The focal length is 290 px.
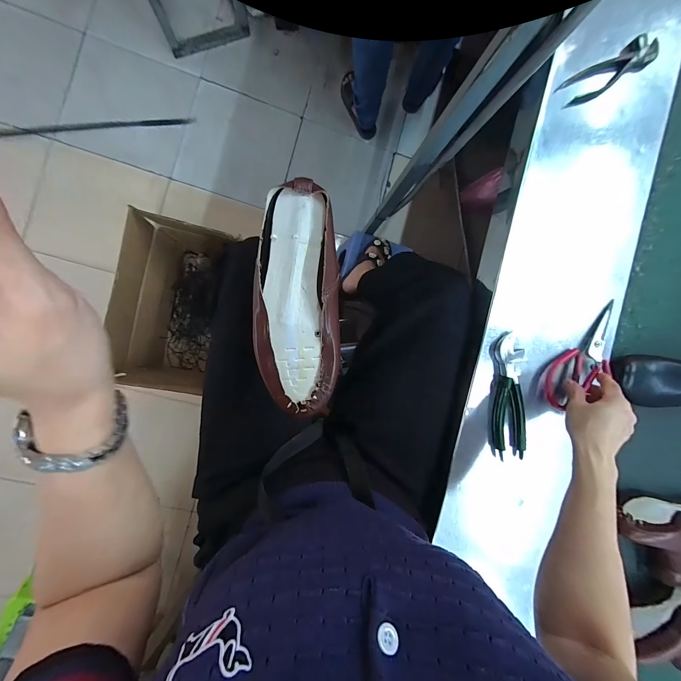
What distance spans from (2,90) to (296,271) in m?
1.47

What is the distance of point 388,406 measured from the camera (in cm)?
47.6

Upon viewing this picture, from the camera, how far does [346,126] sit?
118.8 cm

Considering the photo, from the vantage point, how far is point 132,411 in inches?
36.92

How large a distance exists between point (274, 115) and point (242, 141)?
0.527 feet

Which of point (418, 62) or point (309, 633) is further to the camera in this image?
point (418, 62)

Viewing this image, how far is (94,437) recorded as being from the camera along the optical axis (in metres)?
0.17

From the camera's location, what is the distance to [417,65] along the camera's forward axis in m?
1.09

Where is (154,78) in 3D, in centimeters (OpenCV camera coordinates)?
(-66.3, -93.4, 103.3)

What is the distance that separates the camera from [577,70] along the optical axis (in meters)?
0.47

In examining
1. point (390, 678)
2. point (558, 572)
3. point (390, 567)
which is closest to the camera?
point (390, 678)

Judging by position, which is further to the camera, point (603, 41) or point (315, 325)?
point (603, 41)

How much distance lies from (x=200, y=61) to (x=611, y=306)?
1504mm

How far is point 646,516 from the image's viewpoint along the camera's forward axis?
0.46 m

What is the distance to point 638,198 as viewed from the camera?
470 mm

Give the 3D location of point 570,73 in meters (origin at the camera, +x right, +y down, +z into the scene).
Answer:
(0.369, -0.429, 0.466)

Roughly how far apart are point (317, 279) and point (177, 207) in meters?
1.06

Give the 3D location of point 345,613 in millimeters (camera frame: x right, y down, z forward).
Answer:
(3, 158, 167)

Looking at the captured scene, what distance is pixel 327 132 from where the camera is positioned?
117.8 centimetres

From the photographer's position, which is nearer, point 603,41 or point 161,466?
point 603,41

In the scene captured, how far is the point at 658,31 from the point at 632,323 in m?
0.47

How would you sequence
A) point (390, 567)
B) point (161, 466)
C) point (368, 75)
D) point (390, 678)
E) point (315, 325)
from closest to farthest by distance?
point (390, 678), point (390, 567), point (315, 325), point (368, 75), point (161, 466)

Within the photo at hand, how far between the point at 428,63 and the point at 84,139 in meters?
1.23
